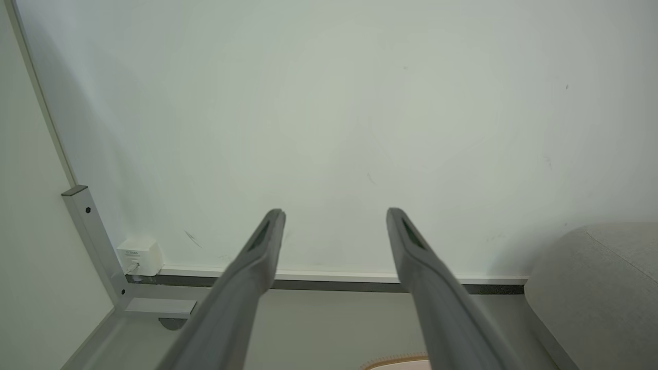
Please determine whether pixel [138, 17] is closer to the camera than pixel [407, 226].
no

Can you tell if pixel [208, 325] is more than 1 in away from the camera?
yes

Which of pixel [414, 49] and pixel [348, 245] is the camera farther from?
pixel [348, 245]

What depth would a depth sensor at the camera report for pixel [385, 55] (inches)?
approximately 19.3 in

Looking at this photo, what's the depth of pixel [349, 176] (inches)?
approximately 23.7 in

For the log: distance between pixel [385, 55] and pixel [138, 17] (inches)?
approximately 19.2 in

